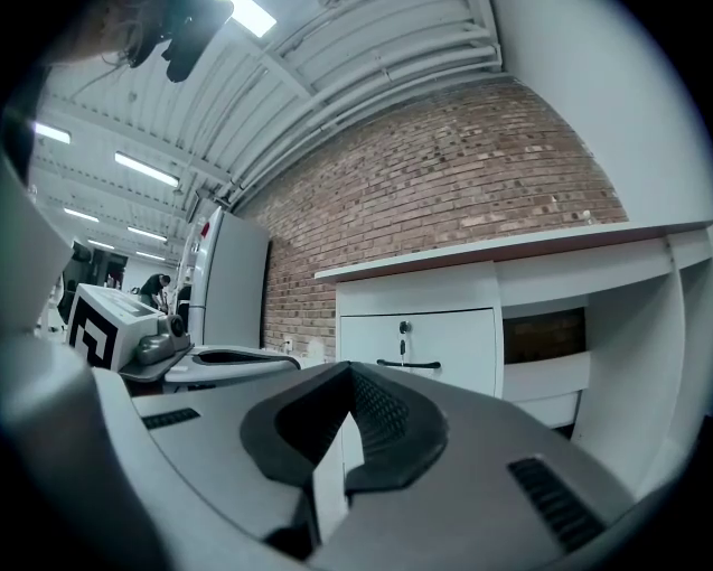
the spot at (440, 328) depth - 0.27 m
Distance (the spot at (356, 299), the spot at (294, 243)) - 1.24 m
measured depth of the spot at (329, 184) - 1.31 m
